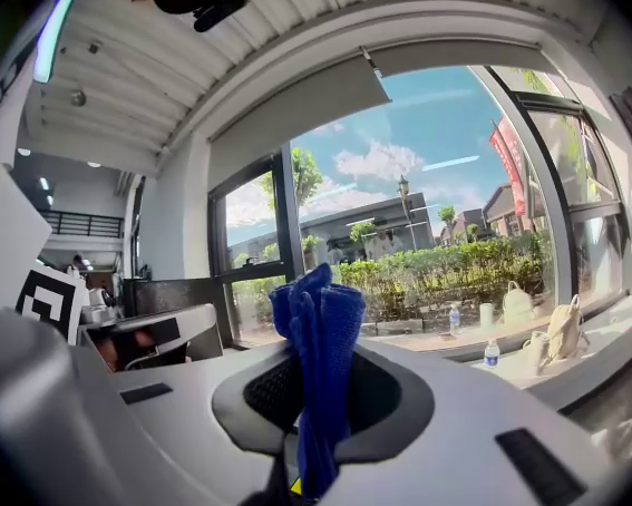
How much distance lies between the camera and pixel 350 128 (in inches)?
41.77

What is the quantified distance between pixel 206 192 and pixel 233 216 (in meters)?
0.451

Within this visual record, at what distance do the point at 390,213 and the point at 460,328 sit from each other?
0.793 meters

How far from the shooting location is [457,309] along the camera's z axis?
0.737 m

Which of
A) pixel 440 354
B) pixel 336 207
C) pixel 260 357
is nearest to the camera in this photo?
pixel 260 357

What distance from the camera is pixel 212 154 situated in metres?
1.463

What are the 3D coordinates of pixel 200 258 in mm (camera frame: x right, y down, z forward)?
(-1041, 43, 1364)

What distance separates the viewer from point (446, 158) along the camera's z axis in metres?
0.792

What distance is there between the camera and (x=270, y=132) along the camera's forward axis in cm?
110.4

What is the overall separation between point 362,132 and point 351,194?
0.495 m

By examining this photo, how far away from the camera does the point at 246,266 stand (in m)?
1.278

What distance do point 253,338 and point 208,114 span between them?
2178mm

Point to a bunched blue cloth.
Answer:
[318, 334]

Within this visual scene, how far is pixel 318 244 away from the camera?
3.640 feet

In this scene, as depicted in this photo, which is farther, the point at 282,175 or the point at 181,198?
the point at 181,198

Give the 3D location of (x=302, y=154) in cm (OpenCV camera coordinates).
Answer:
(-11.0, -76.1, 119.6)

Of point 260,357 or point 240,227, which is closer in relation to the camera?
point 260,357

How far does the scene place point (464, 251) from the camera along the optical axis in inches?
29.13
